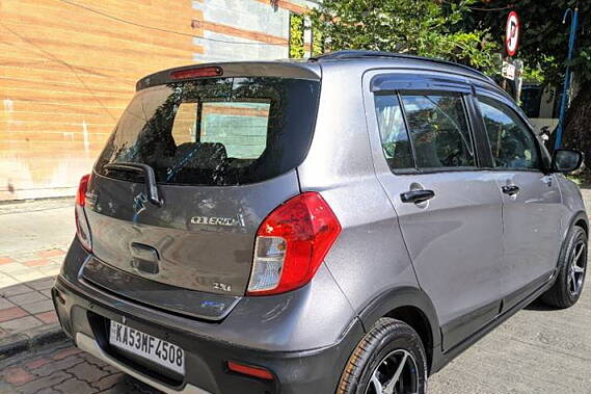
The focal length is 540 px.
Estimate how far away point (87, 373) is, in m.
3.324
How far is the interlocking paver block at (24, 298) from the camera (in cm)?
424.6
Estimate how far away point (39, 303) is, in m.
4.094
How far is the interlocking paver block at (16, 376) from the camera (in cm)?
326.6
